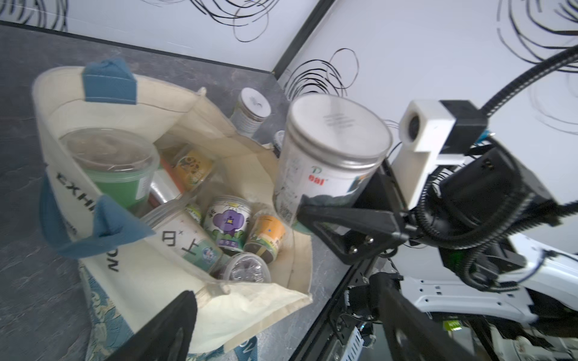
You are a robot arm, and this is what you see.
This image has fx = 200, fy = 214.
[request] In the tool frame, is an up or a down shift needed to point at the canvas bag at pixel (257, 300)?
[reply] You'd move down.
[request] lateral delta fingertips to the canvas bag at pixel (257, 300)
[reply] 29 millimeters to the left, more or less.
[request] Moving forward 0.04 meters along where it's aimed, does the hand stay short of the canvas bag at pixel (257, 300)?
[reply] Yes.
